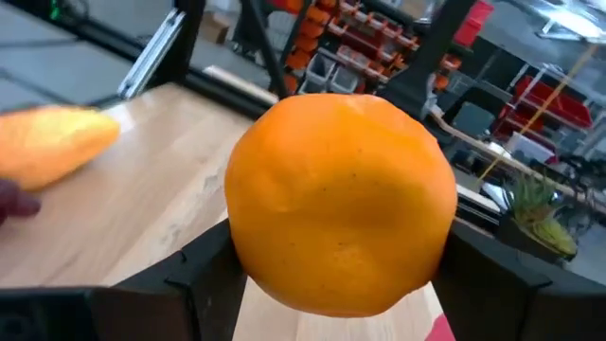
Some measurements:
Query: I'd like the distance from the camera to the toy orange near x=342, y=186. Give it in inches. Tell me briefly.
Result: I'd estimate 3 in.
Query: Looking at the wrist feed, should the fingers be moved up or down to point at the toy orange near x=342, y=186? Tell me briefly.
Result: I'd say up.
